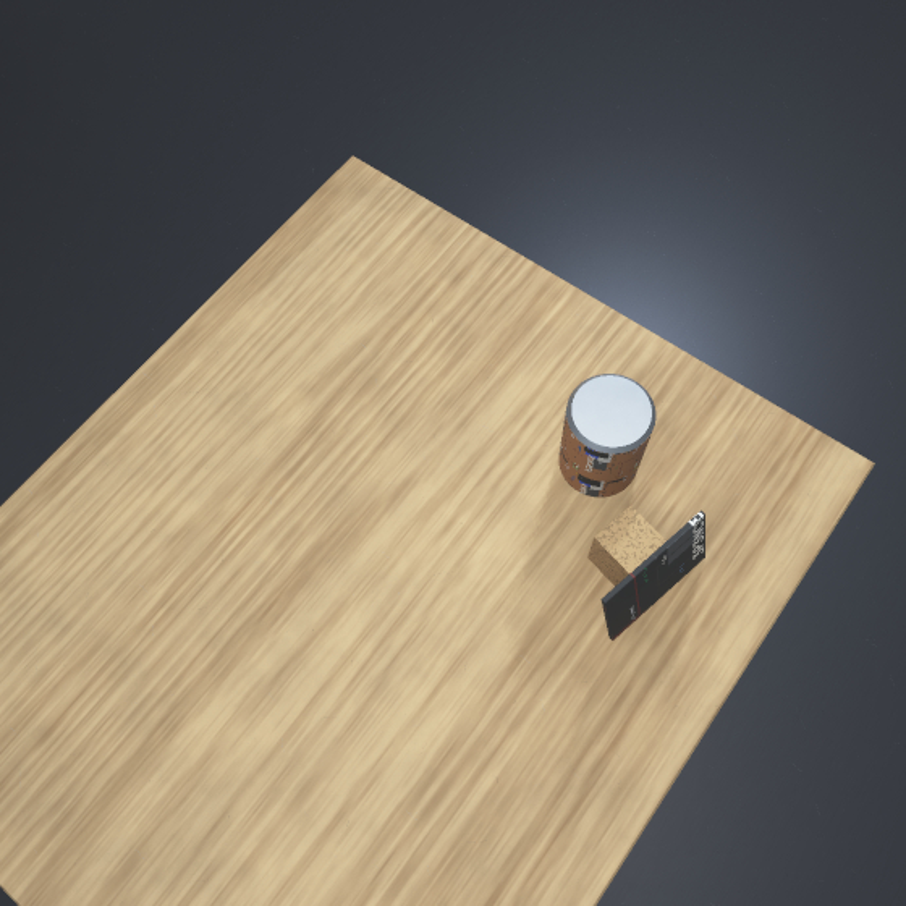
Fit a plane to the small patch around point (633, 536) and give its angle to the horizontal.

0°

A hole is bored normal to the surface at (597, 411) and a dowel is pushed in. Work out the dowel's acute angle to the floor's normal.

0°

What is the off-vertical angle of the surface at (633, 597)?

16°

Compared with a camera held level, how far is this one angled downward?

66°

